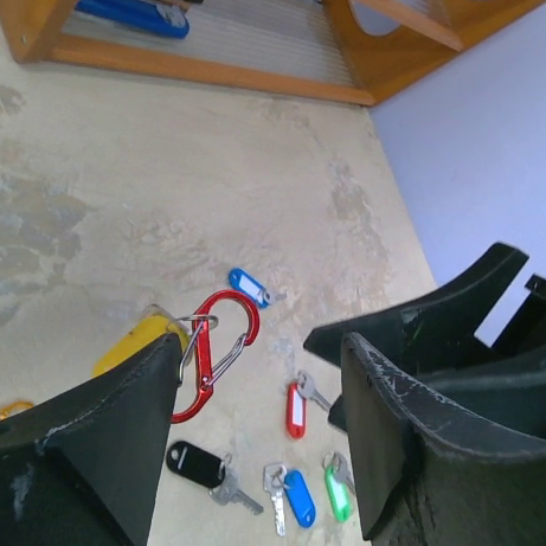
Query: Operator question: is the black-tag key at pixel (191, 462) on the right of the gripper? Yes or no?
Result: No
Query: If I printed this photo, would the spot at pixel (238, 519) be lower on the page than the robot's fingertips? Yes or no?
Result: Yes
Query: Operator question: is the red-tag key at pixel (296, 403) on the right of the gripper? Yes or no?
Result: Yes
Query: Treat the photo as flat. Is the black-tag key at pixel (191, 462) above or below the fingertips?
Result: Below
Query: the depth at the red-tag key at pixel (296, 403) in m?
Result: 0.41 m
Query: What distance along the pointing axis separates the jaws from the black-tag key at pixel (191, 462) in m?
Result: 0.03 m
